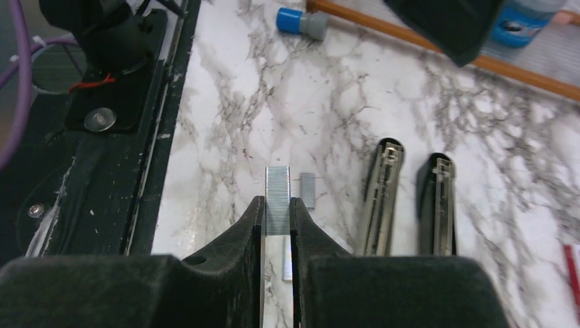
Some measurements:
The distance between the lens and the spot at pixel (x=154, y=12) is 39 centimetres.
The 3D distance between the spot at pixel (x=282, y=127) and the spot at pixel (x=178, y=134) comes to 11 centimetres.
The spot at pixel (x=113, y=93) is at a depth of 32 centimetres.
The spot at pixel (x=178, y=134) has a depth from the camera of 31 centimetres.
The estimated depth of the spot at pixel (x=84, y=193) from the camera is 27 centimetres.
